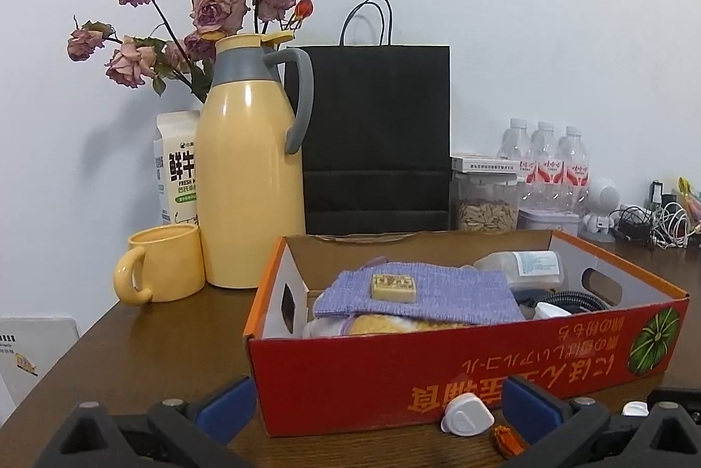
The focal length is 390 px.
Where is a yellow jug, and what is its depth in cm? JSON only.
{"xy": [248, 137], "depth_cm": 39.6}
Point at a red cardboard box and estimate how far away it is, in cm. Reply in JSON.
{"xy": [328, 385], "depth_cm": 20.7}
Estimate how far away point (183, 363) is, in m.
0.295
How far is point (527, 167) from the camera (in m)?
0.654
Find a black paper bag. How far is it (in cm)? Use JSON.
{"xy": [377, 142], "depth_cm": 55.7}
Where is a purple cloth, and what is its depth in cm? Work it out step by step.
Position in the image: (472, 296)
Opposite edges: (328, 287), (513, 297)
Span in pixels = sqrt((513 - 328)^2 + (297 - 287)^2) = 185 px
Real span ≈ 14.2 cm
Depth = focal length * real span / span in pixels = 390 * 14.2 / 185 = 29.9 cm
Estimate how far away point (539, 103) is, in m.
0.660
